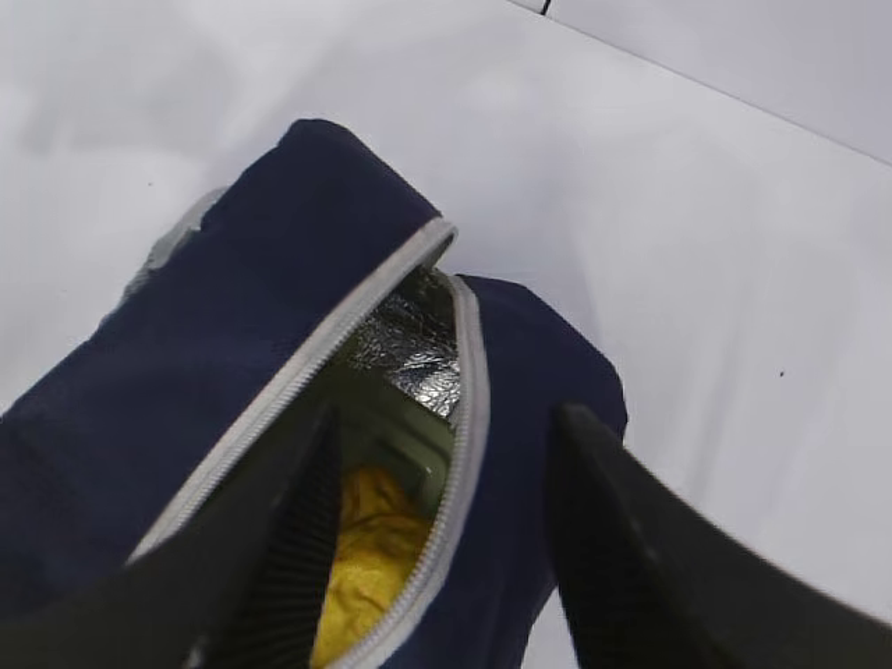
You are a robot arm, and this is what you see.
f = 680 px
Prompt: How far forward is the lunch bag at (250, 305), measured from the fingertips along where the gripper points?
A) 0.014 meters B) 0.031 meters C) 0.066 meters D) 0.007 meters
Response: C) 0.066 meters

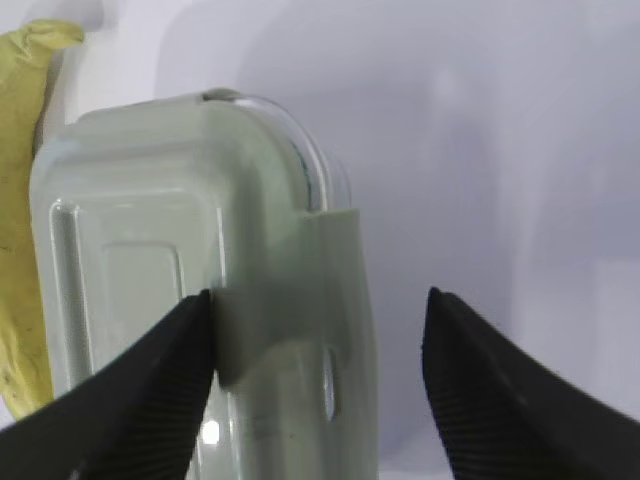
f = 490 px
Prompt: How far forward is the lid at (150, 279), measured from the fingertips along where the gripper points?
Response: 0.013 meters.

